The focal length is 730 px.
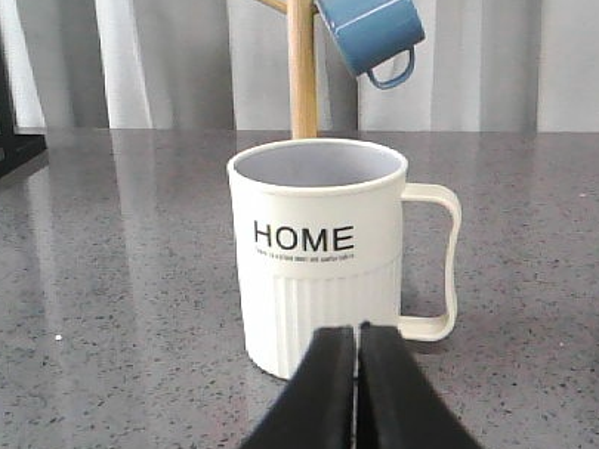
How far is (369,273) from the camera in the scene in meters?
0.322

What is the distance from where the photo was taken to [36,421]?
32.9 centimetres

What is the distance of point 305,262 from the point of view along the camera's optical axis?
1.031 ft

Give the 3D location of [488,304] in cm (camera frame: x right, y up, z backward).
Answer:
(10.7, -4.5, -40.6)

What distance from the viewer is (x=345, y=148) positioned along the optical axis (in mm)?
372

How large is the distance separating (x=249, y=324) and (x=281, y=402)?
0.264m

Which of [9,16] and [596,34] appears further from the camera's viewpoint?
[9,16]

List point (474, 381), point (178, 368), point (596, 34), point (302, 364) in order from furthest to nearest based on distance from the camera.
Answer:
point (596, 34), point (178, 368), point (474, 381), point (302, 364)

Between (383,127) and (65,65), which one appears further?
(65,65)

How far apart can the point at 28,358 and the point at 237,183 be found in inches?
5.75

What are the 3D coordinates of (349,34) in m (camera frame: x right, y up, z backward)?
(0.038, 0.146, -0.553)

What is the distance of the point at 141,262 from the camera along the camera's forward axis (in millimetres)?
475

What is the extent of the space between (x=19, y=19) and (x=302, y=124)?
34.9cm

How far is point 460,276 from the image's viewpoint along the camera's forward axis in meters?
0.440

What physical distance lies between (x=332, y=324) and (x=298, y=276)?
2.8 centimetres

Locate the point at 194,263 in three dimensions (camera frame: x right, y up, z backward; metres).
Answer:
(-0.066, -0.025, -0.470)

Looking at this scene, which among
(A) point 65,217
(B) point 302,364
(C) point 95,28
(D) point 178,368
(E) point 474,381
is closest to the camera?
(B) point 302,364

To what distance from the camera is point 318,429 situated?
3.24 inches

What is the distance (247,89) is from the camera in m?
0.778

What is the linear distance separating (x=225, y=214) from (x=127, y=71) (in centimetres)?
30.3

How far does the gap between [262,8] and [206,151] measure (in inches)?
6.21

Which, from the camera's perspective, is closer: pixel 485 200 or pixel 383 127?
pixel 485 200

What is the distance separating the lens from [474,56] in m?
0.725
